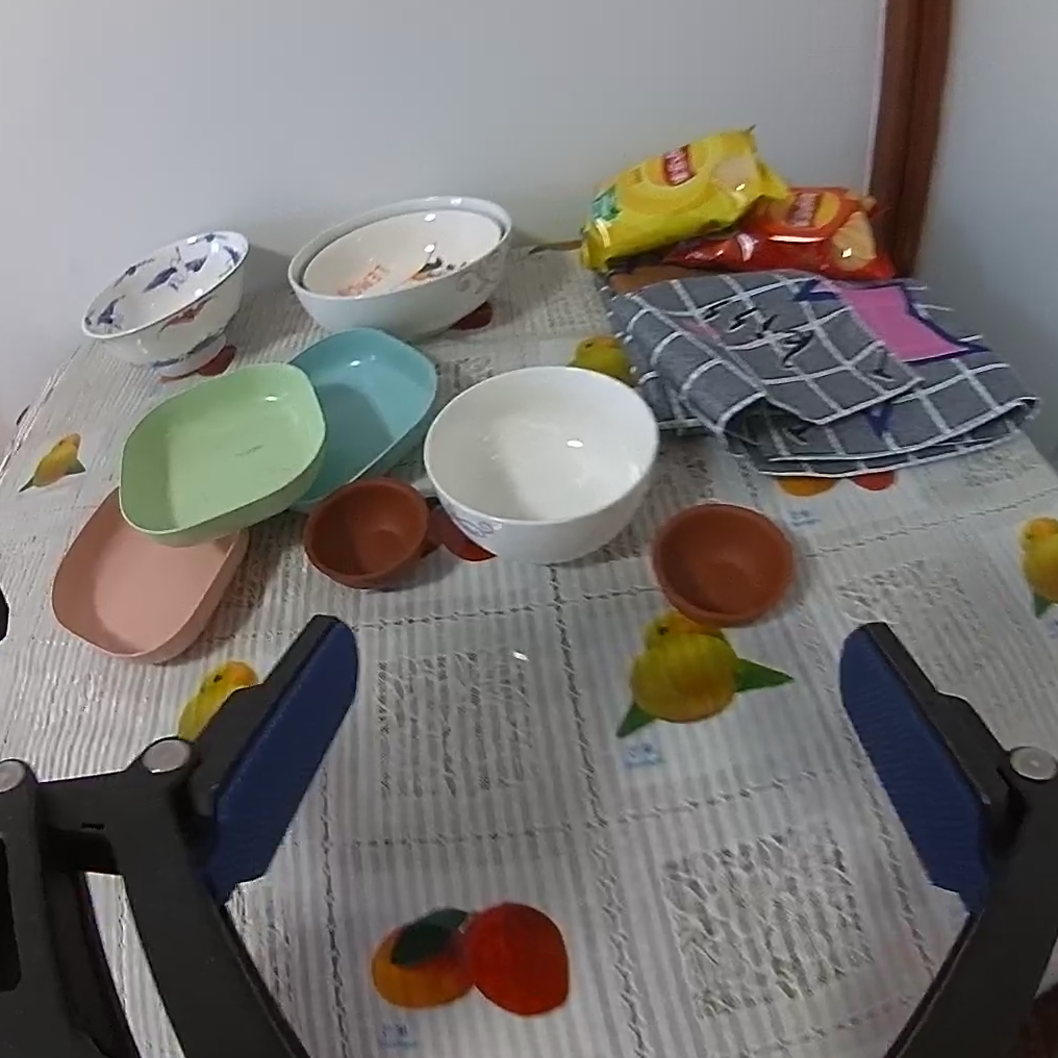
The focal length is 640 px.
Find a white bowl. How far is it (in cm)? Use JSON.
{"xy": [539, 460], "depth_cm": 38.0}
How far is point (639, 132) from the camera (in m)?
0.590
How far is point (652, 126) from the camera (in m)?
0.588
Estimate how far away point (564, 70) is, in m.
0.535
